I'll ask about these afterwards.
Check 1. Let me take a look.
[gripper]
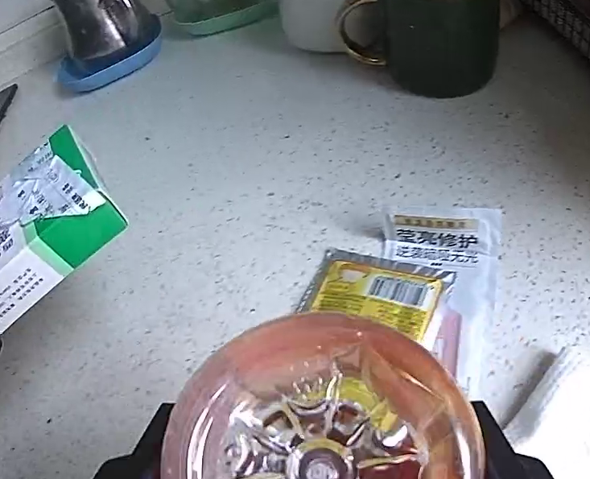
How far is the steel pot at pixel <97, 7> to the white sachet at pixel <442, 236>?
~40 cm

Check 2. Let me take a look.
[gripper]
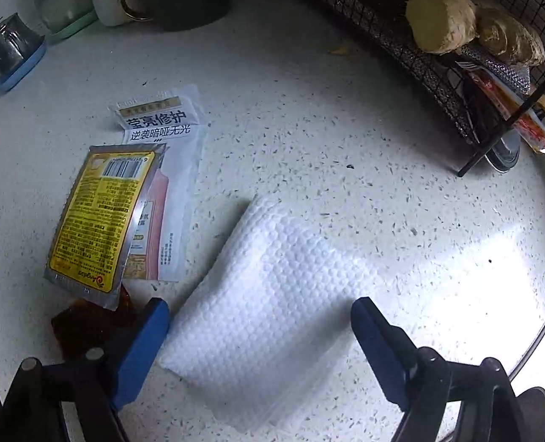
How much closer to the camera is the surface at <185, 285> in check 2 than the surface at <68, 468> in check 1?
10 cm

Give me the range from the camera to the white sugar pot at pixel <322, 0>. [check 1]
~39 cm

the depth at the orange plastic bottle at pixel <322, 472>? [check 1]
~9 cm

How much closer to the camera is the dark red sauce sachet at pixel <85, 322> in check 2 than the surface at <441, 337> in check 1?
11 cm

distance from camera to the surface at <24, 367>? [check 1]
~27 cm

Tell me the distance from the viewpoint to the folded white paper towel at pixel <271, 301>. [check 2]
~12 cm

